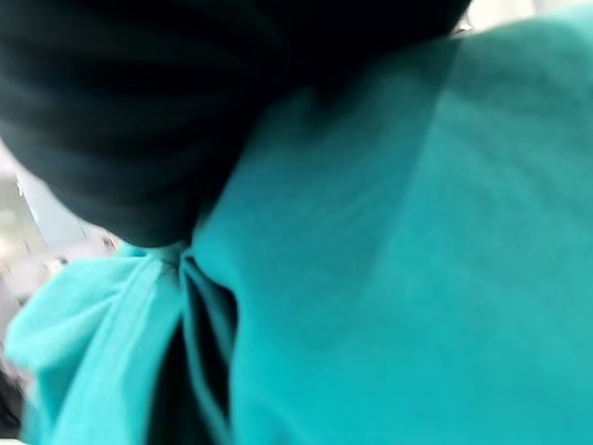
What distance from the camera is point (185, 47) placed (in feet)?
0.186

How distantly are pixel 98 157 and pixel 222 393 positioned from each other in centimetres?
6.0

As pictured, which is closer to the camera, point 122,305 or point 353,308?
point 353,308

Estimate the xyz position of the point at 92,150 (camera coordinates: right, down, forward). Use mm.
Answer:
(-46, -16, 65)

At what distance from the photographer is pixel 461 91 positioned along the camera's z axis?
7.0 cm

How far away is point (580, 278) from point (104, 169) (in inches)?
3.87

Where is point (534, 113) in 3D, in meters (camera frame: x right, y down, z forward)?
(0.052, -0.024, 0.068)

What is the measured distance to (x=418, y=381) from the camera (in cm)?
5.1

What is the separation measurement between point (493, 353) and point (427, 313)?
0.037ft

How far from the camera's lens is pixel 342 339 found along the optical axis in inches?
2.21

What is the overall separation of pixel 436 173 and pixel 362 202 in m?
0.016

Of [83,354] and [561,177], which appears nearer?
[561,177]

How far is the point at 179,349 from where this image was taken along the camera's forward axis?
0.224 ft

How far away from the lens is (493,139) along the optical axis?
6.6 centimetres

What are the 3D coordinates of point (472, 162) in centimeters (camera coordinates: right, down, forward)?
(3.7, -1.2, 6.4)

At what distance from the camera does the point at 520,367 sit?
4.8cm

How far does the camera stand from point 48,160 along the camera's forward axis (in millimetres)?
69

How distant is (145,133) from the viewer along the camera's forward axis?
6.4 cm

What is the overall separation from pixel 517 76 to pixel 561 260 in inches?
1.65
